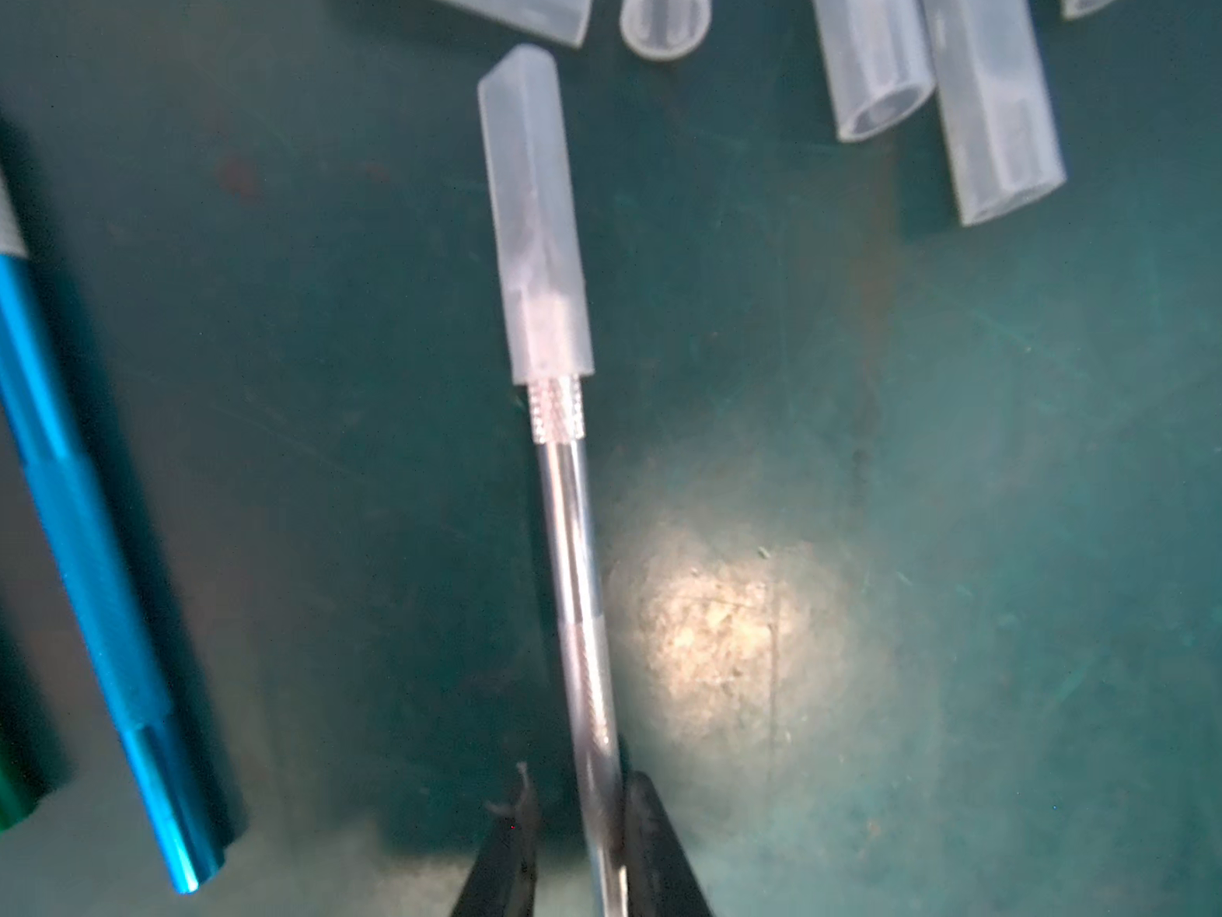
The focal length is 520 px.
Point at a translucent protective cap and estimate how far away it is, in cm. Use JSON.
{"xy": [539, 267], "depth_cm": 7.9}
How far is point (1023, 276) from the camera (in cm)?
9.1
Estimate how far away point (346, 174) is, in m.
0.078
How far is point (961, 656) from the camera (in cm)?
10.1
